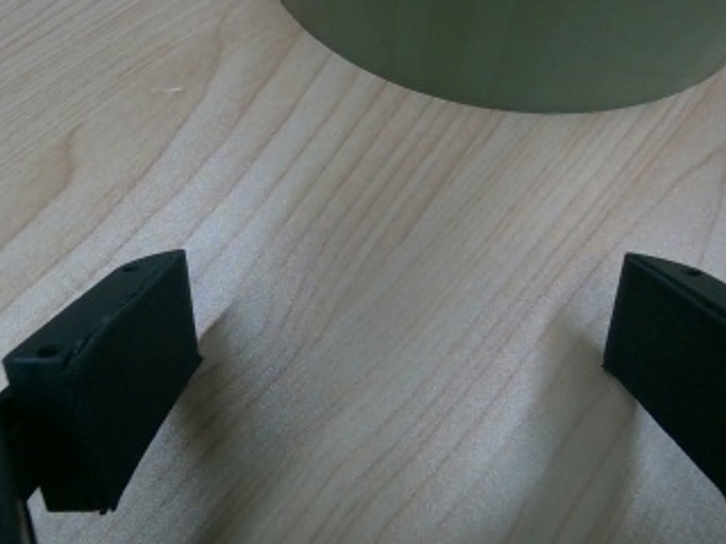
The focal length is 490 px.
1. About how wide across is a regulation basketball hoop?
A regulation basketball hoop is about 46 centimetres (18 inches) across.
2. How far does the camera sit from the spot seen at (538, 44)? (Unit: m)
0.108
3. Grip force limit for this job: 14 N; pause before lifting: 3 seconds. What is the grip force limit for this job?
The grip force limit for this job is 14 N.
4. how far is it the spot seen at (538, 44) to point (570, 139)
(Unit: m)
0.027
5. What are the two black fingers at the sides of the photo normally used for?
They are normally used to grip and hold objects.
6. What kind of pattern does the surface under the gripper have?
Wood grain lines
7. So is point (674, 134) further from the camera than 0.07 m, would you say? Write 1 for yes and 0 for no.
1
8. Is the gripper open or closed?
The gripper is open, with a wide gap between its two fingers.
